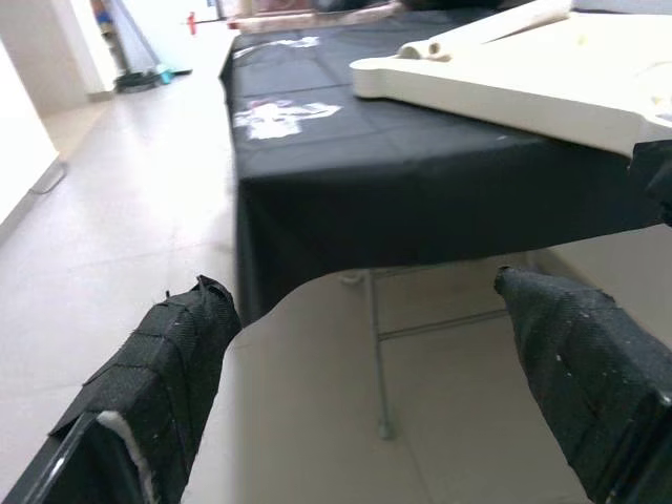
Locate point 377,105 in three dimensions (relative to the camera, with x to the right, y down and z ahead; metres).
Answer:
(0.043, -0.176, 0.514)

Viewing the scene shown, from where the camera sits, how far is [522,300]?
0.305 feet

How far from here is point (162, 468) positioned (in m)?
0.07

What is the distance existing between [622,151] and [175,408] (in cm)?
41.5

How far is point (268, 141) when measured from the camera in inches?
17.12

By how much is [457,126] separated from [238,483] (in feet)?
2.62

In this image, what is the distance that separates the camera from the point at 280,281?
0.39m

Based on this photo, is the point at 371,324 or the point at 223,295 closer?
the point at 223,295

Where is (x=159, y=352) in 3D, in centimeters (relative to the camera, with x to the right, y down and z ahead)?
(-3.0, 1.7, 7.1)

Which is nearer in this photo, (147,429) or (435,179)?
(147,429)

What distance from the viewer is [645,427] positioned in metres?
0.06

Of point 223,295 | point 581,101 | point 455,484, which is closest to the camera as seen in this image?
point 223,295

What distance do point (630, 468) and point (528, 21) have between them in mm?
751

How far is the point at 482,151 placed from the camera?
39.0 centimetres

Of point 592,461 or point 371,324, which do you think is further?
point 371,324

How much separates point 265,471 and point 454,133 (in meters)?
0.78

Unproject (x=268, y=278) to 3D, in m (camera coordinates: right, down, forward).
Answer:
(-0.065, 0.023, 0.382)

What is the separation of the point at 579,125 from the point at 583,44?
322mm

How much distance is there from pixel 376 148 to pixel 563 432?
35.2 cm

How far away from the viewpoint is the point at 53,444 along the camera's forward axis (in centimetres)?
5.6

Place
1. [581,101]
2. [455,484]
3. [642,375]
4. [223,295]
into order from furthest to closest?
1. [455,484]
2. [581,101]
3. [223,295]
4. [642,375]

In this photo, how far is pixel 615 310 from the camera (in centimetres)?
7.4

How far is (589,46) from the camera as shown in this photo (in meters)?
0.60
